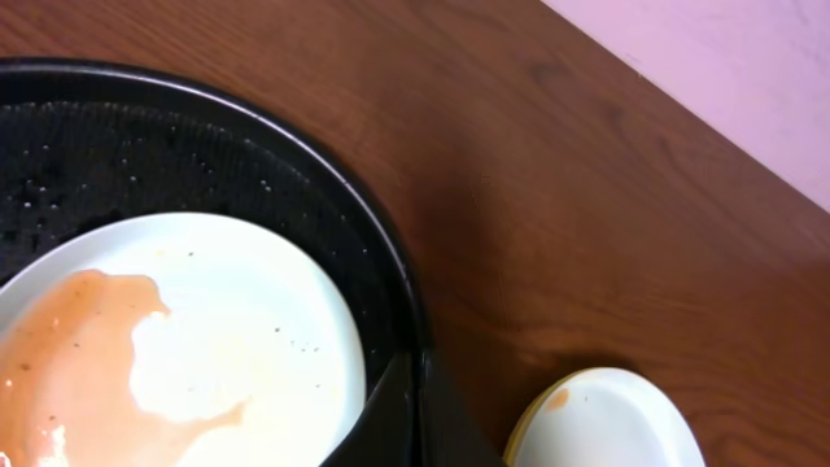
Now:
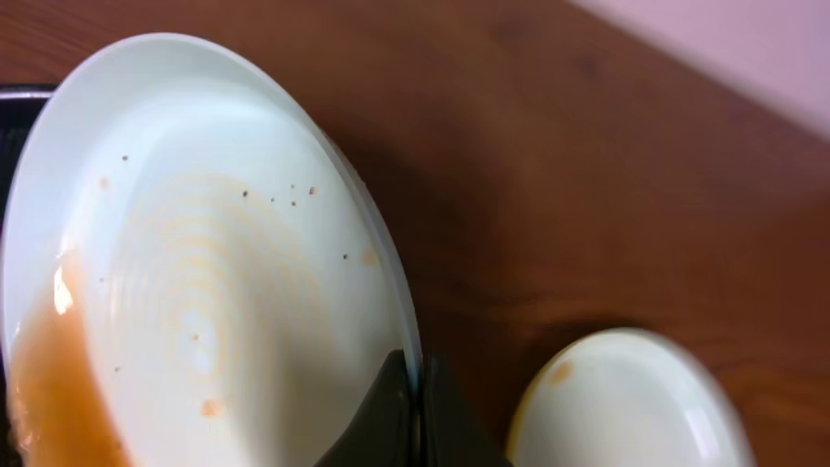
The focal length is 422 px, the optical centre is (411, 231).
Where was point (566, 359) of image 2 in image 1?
[564, 388]
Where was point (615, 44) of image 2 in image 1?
[638, 99]
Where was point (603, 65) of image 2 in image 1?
[625, 117]
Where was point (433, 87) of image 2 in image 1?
[472, 116]
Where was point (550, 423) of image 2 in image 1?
[544, 446]
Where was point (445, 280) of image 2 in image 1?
[463, 299]
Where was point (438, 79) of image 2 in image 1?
[477, 109]
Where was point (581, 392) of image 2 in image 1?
[574, 420]
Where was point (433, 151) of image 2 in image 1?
[465, 176]
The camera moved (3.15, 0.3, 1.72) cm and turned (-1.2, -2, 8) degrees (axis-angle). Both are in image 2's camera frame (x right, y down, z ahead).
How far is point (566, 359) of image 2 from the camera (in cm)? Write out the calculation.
In image 1: (564, 388)
Lens distortion: small
Without the rotation = (564, 388) rotated by (1.2, 2, -8) degrees = (600, 356)
Disparity in x = 600 - 566 = 34 px
Pixels from centre = 600 - 411 = 189 px
Depth = (focal length · move right - pixels from centre · move ahead) / disparity = (422 · 3.15 - 189 · 1.72) / 34 = (1329.3 - 325.08) / 34 = 1004.22 / 34 = 29.5 cm
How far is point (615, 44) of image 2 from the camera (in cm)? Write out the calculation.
In image 1: (638, 99)
Lens distortion: small
Without the rotation = (638, 99) rotated by (1.2, 2, -8) degrees = (637, 54)
Disparity in x = 637 - 615 = 22 px
Pixels from centre = 637 - 411 = 226 px
Depth = (focal length · move right - pixels from centre · move ahead) / disparity = (422 · 3.15 - 226 · 1.72) / 22 = (1329.3 - 388.72) / 22 = 940.58 / 22 = 42.8 cm
